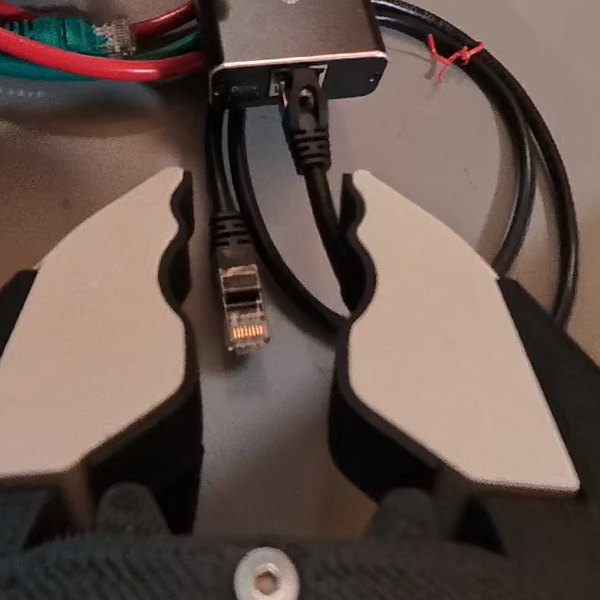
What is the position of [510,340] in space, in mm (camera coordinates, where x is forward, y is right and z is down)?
(87, 31, 5)

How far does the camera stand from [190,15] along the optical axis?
170mm

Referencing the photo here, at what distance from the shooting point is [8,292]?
88mm

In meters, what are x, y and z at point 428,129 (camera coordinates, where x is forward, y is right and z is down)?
(0.210, 0.050, -0.069)

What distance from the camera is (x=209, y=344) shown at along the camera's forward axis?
0.522 ft

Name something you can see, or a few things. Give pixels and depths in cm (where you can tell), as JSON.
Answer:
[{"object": "loose green plug", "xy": [76, 35], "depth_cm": 15.0}, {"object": "black cord", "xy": [306, 119]}, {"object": "loose black plug", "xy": [240, 302], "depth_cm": 15.4}]

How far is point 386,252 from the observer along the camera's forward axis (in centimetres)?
10.1

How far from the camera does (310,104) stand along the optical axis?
14.9 cm

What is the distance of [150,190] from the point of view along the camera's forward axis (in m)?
0.113

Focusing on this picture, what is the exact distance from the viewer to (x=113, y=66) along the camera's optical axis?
5.82 inches

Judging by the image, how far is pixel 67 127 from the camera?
156 mm
